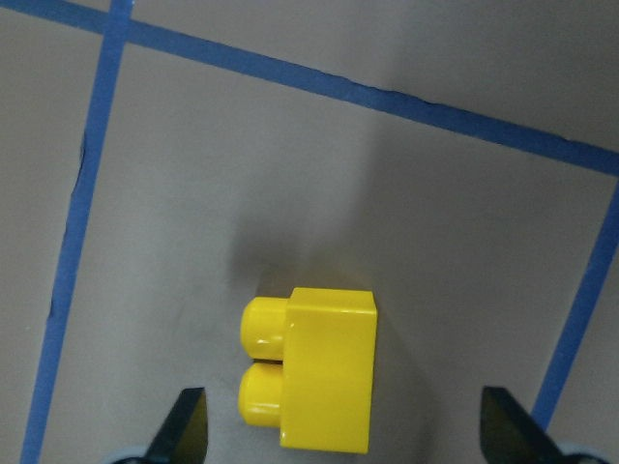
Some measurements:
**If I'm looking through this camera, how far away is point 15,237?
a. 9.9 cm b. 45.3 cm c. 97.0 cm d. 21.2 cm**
d

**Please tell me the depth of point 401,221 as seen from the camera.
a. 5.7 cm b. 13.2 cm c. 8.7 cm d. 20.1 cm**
d

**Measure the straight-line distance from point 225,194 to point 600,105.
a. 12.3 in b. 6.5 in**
b

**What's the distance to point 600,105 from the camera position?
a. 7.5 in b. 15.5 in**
a

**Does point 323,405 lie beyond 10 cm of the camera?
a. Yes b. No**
a

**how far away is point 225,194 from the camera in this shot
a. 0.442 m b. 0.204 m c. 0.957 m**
b

